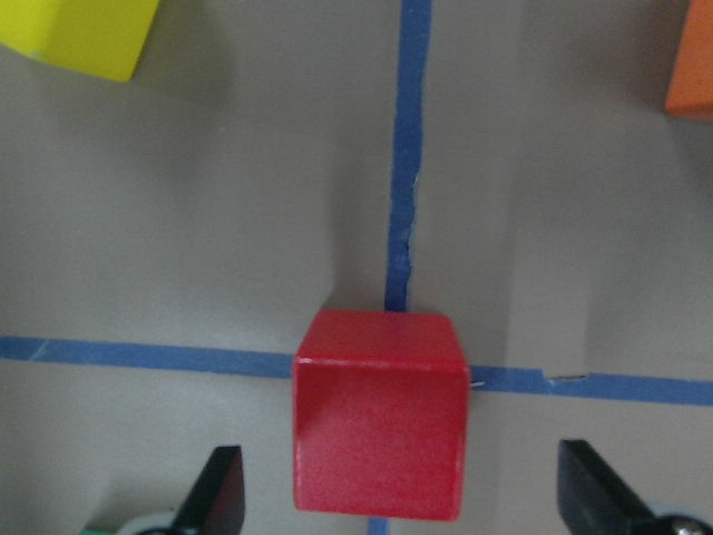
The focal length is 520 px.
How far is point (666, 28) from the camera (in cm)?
16.6
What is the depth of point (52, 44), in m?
0.134
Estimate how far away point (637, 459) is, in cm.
19.7
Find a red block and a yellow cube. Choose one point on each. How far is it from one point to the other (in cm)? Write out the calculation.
Red block: pixel (382, 378), depth ≈ 14.7 cm
Yellow cube: pixel (95, 38), depth ≈ 14.7 cm
Gap in the image plane ≈ 12.7 cm
Depth gap = 14.7 − 14.7 = 0.0 cm
Distance = √(gap in the image plane² + depth gap²) = √(12.7² + 0.0²) = 12.7 cm
